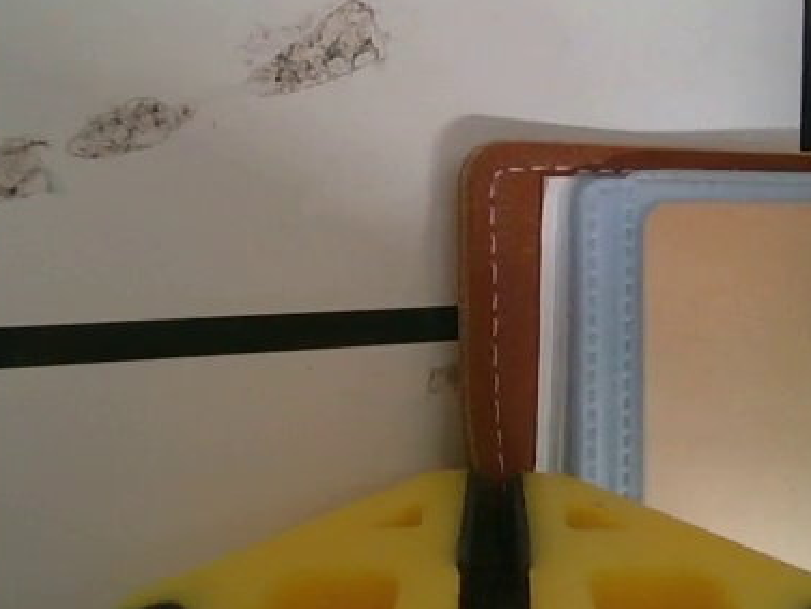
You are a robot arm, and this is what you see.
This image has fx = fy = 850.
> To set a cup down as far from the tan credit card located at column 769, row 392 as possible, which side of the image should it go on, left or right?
left
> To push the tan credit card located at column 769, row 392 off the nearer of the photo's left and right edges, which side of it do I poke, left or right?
left
